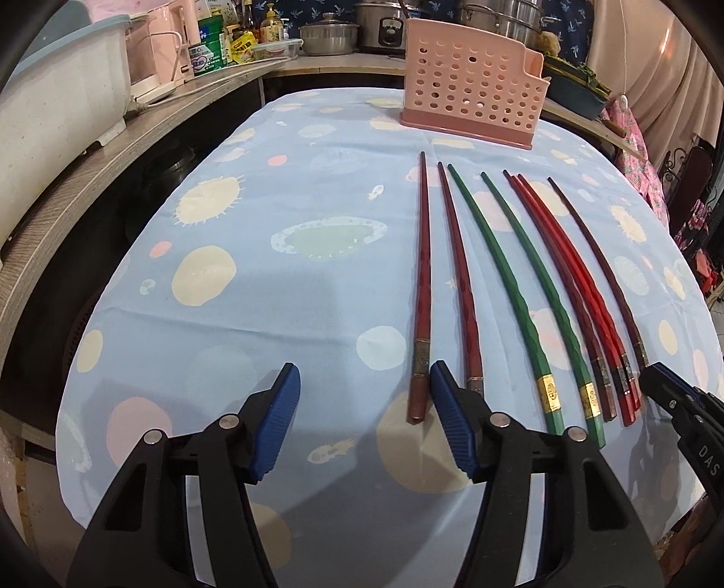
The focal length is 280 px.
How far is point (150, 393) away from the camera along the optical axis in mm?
110

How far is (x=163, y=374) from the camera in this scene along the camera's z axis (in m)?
0.12

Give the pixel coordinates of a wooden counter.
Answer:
(113, 149)

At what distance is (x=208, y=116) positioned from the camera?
40.5cm

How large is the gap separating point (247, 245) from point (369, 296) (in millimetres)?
89

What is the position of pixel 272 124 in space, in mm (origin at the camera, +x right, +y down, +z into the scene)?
(-120, -223, 305)

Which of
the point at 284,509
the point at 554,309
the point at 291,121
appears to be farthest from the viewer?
the point at 291,121

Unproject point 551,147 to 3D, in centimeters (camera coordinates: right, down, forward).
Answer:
(29.0, -22.5, 31.1)

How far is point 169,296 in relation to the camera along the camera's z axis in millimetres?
146

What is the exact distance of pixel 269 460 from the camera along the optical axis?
0.07 m

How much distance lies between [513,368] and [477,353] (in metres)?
0.02

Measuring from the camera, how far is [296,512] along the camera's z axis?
8.6 centimetres

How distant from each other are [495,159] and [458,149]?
0.141 feet

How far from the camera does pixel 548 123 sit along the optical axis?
1.355 feet

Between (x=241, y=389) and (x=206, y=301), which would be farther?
(x=206, y=301)

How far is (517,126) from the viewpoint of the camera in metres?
0.27

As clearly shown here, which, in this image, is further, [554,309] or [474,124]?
[474,124]

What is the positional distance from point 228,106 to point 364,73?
0.30m

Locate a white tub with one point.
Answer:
(54, 91)
